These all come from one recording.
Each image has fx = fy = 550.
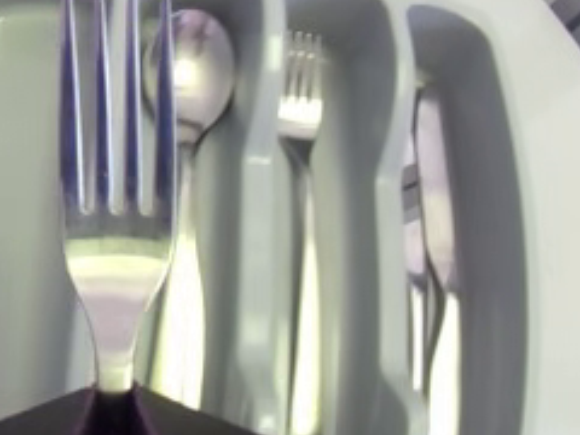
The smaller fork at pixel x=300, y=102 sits 0.26m from the camera.
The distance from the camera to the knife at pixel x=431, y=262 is 0.27m.
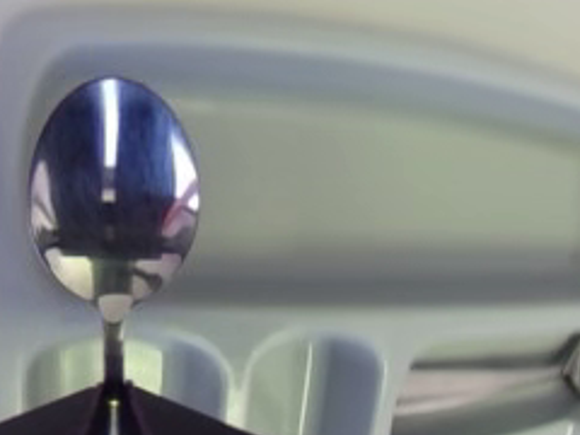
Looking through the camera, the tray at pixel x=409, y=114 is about 0.22m away.
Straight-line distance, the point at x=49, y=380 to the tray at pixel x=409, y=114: 0.17m.
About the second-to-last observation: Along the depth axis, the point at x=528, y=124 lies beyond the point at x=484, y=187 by 0.08m.
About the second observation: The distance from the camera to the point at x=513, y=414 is 0.24m.
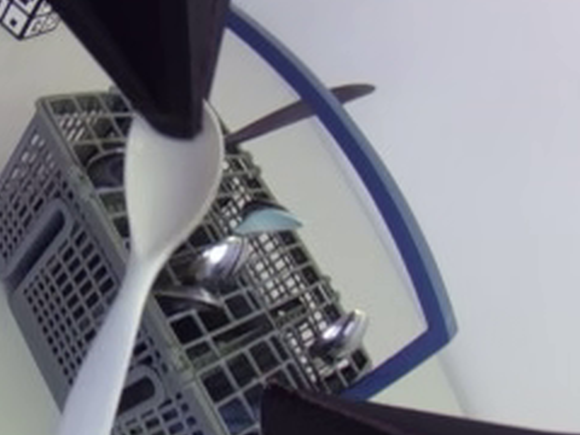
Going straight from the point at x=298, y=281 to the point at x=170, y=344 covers 0.12m.
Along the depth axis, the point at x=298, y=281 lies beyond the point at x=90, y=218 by 0.09m.
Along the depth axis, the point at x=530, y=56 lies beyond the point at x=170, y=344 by 0.42m.
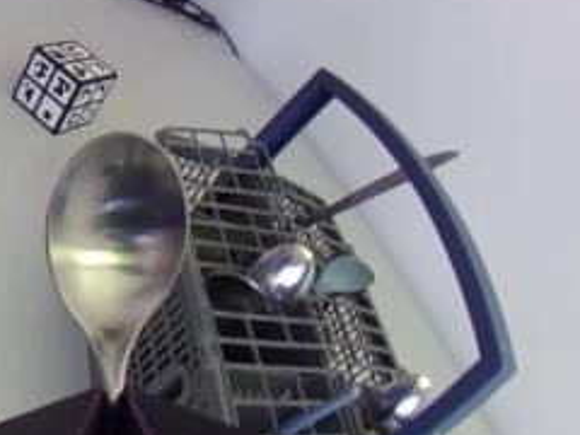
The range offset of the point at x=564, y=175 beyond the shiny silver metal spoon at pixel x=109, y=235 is 0.54m.
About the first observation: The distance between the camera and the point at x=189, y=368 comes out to 0.22m.
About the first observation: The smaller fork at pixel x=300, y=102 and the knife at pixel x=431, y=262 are 0.10m apart.
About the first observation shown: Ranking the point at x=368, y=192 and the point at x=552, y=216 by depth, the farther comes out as the point at x=552, y=216.
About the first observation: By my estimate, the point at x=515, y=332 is 0.23m from the camera.
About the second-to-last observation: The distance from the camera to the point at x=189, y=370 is 0.23m.
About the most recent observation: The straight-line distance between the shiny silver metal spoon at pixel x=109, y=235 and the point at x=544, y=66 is 0.70m.
